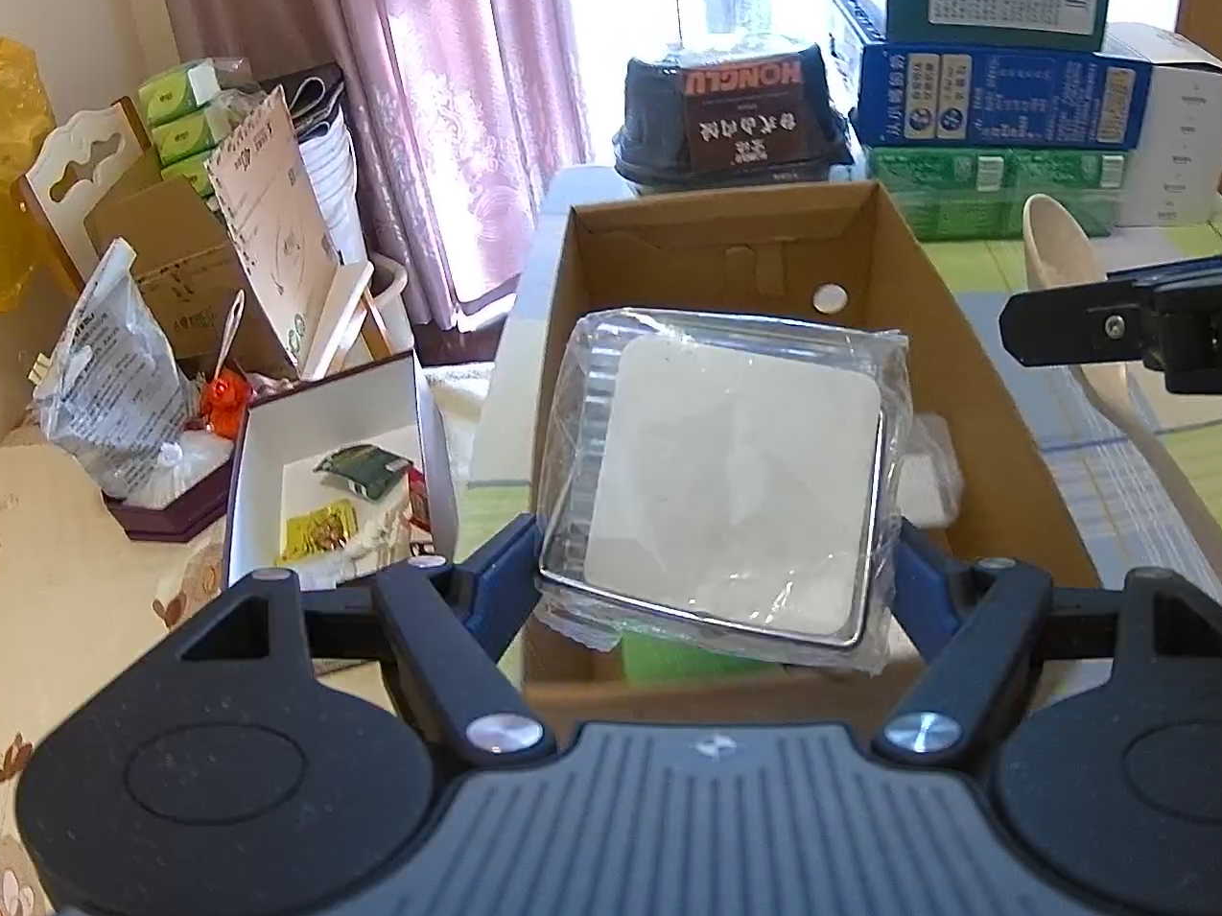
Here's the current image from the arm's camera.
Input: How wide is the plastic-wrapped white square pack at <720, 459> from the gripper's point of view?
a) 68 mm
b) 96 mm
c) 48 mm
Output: a) 68 mm
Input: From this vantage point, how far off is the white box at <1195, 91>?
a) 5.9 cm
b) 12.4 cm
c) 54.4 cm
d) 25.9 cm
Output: c) 54.4 cm
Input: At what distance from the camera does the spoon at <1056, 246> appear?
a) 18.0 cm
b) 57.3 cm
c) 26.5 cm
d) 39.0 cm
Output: a) 18.0 cm
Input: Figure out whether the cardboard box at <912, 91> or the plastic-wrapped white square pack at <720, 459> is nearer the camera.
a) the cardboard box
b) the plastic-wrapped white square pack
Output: b) the plastic-wrapped white square pack
